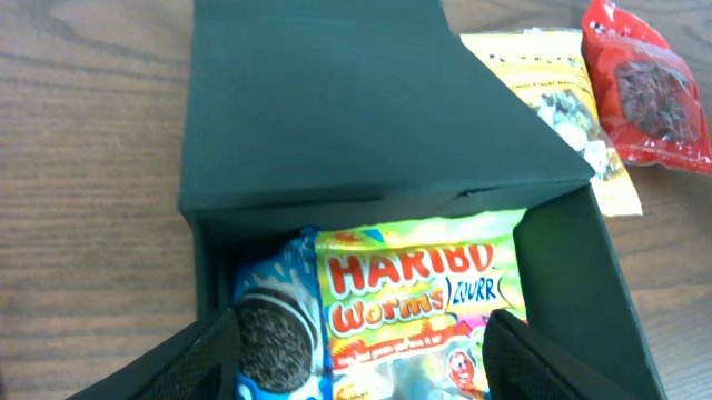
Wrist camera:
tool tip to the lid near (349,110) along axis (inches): 5
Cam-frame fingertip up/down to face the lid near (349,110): up
